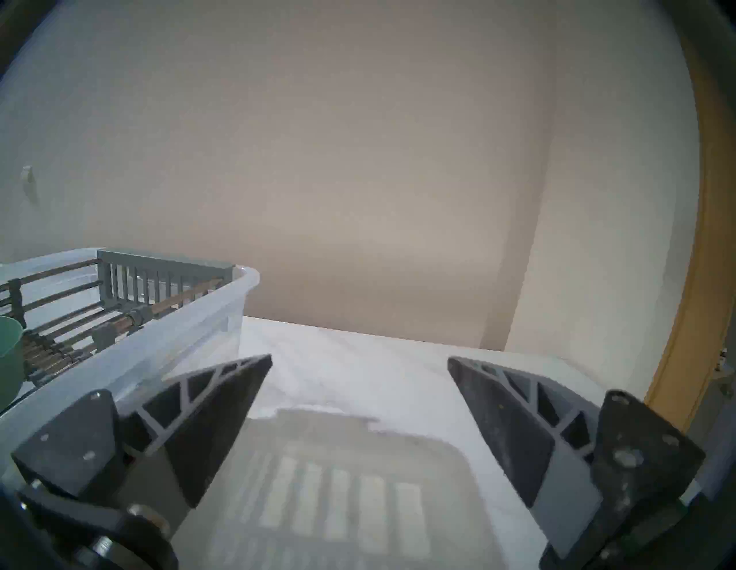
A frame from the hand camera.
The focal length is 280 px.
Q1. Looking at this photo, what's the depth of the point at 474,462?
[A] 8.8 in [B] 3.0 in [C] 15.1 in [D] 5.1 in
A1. [C] 15.1 in

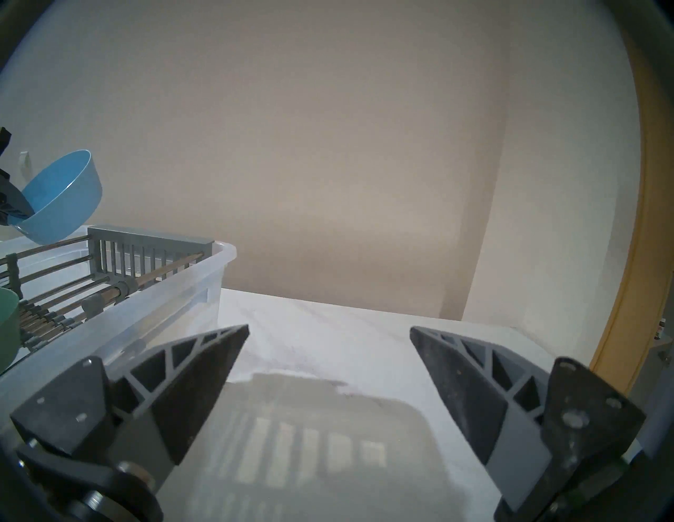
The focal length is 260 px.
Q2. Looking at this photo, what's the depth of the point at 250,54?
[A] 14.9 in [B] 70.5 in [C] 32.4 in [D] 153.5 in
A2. [C] 32.4 in

